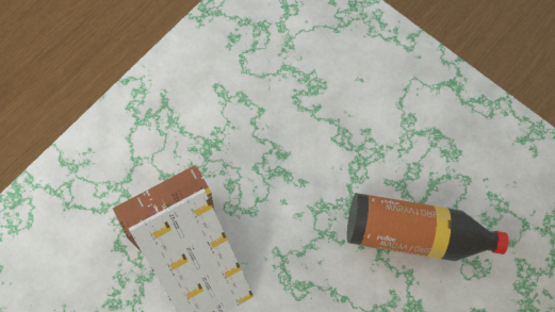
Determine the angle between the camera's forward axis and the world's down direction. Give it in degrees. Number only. 18
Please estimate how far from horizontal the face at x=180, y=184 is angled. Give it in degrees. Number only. 0
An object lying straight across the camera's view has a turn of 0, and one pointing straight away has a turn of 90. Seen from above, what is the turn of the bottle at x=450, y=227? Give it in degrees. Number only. 9
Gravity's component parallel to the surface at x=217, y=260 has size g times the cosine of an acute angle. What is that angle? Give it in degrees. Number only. 41
